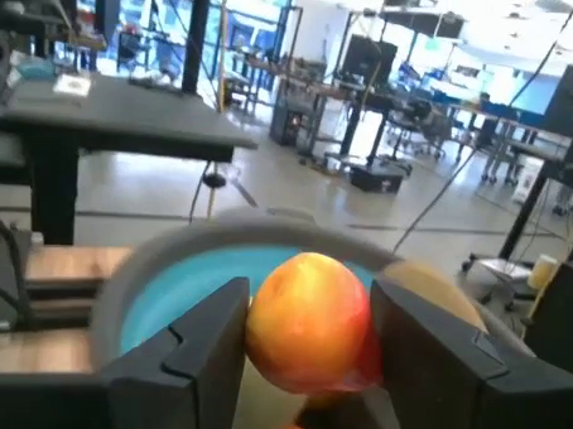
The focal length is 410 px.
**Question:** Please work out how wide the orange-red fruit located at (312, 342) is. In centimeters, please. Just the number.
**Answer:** 2.7

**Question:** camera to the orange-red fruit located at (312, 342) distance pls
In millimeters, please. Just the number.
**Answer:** 81

